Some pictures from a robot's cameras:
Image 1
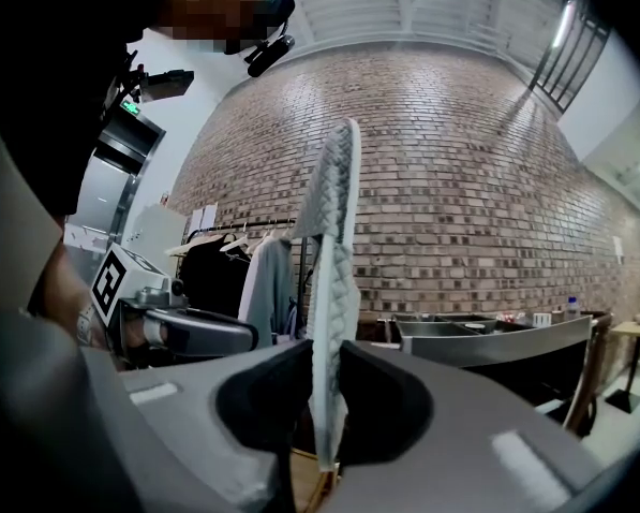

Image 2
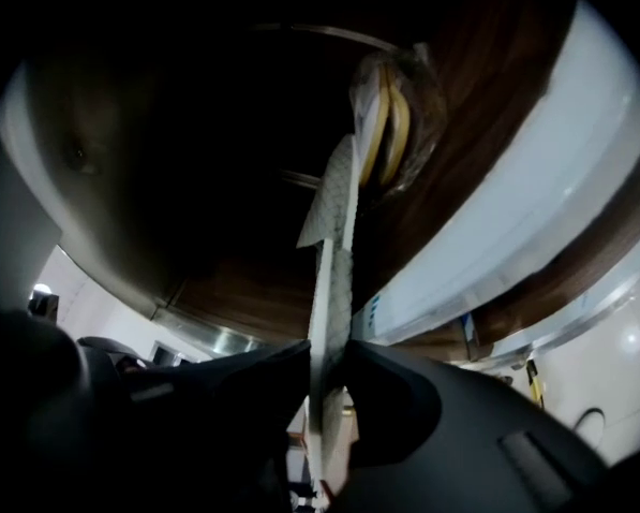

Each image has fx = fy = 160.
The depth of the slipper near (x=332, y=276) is 9.8cm.
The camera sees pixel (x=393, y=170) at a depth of 10.1cm.
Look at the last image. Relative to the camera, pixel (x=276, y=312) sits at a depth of 21.2cm.
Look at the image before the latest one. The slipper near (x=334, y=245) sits 10.2cm from the camera.
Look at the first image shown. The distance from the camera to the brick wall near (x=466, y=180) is 75.0cm.
